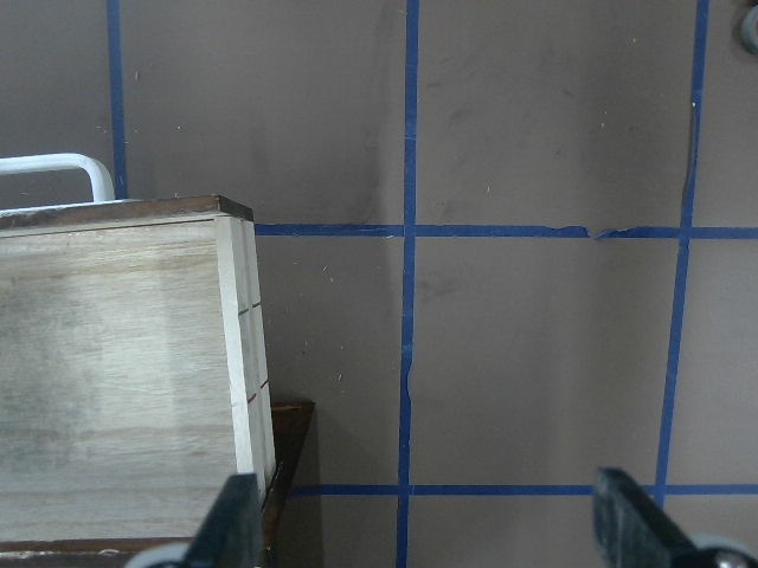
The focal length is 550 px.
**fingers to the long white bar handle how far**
Close to 287 mm.

